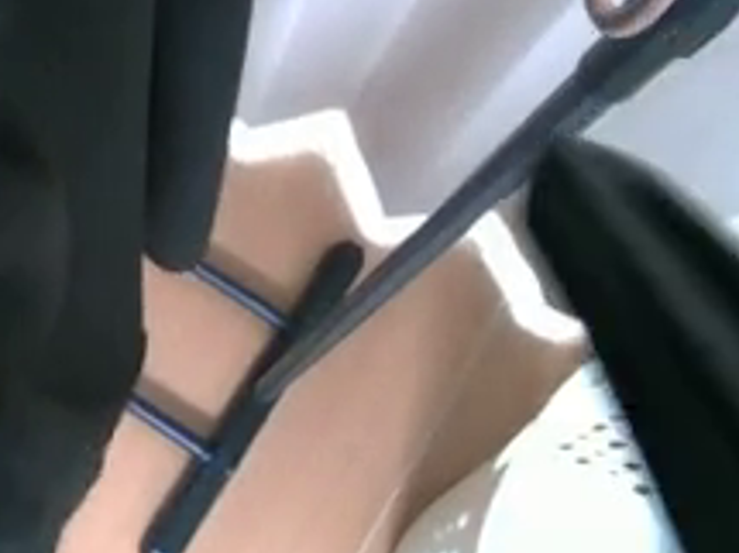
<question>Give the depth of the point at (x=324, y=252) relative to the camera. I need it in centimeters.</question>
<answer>130.9 centimeters</answer>
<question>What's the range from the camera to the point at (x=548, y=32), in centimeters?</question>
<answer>91.0 centimeters</answer>
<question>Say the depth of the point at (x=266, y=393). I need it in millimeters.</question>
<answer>1152 millimeters</answer>
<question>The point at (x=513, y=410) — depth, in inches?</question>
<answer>52.5 inches</answer>
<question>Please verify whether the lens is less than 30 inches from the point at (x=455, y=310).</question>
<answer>no</answer>
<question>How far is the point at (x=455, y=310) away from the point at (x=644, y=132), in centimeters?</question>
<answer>35.3 centimeters</answer>
